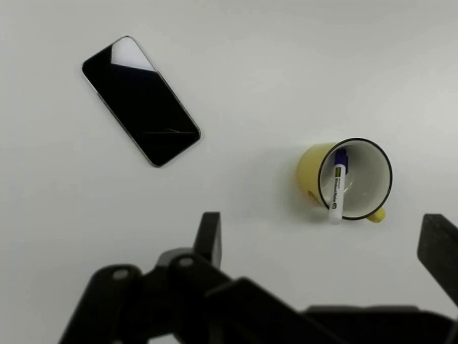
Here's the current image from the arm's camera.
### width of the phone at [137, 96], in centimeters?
I'd say 7.4 centimeters.

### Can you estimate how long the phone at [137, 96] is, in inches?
My estimate is 5.9 inches.

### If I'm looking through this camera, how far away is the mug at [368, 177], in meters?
The camera is 0.475 meters from the mug at [368, 177].

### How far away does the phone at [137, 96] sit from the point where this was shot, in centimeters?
I'd say 44.6 centimeters.

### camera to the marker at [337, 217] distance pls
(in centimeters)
It's 40.2 centimeters away.

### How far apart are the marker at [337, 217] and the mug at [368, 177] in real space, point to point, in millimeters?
~103 millimeters

